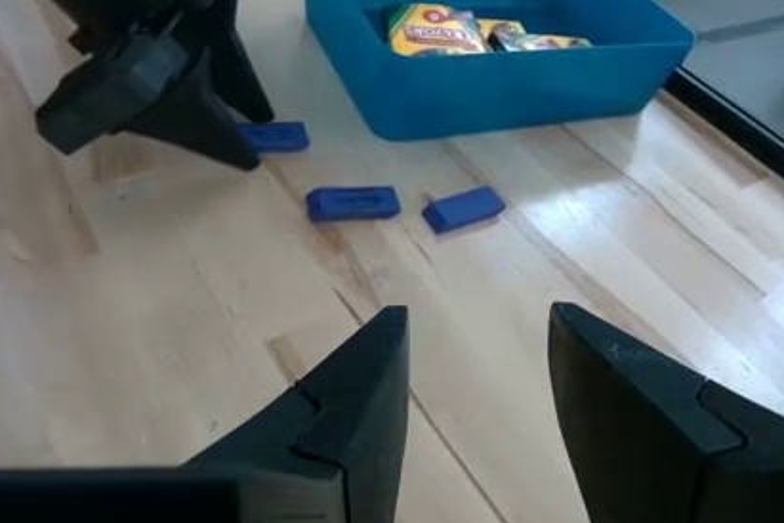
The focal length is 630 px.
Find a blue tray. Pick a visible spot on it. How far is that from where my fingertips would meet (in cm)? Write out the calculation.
Where the fingertips would meet: at (493, 342), depth ~ 10.9 cm
Blue tray: at (481, 75), depth ~ 38.4 cm
Ahead = object depth - fingertip depth = 38.4 - 10.9 = 27.5 cm
Right of the fingertips ~ 2.0 cm
Down from the fingertips ~ -11.7 cm
Total distance = sqrt(ahead**2 + right**2 + down**2) = sqrt(27.5**2 + 2.0**2 + (-11.7)**2) = 30.0 cm
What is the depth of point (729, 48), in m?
2.736
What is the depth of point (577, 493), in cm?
26.2
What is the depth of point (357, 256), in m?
0.328
